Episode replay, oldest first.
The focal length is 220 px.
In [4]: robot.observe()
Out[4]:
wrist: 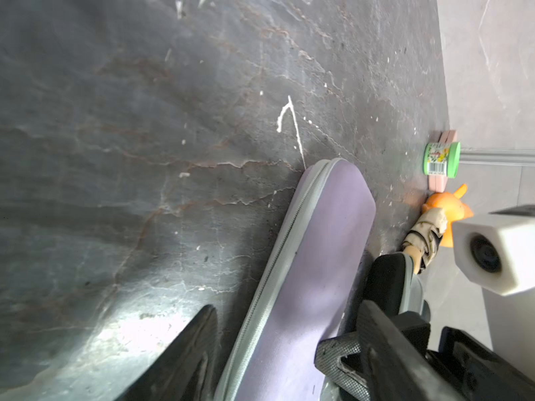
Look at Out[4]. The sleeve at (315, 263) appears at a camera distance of 142 millimeters.
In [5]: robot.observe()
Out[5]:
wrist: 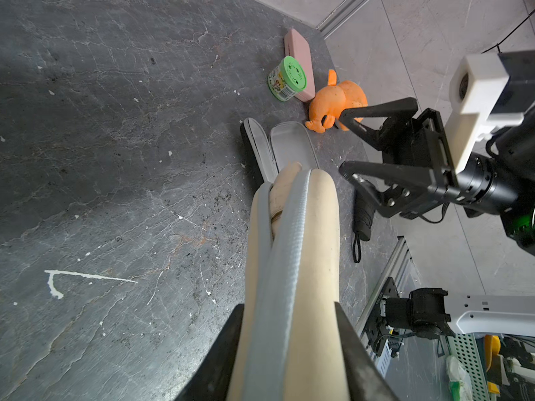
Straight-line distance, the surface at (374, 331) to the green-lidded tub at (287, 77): 540 millimeters.
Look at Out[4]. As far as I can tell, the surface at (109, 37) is 86 millimeters from the camera.
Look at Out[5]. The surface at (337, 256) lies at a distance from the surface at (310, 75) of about 535 millimeters.
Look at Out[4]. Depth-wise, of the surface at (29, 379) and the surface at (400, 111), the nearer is the surface at (29, 379).
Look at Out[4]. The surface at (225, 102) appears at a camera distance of 120 millimeters.
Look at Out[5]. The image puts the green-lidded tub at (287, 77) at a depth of 424 millimeters.
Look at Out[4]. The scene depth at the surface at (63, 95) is 81 millimeters.
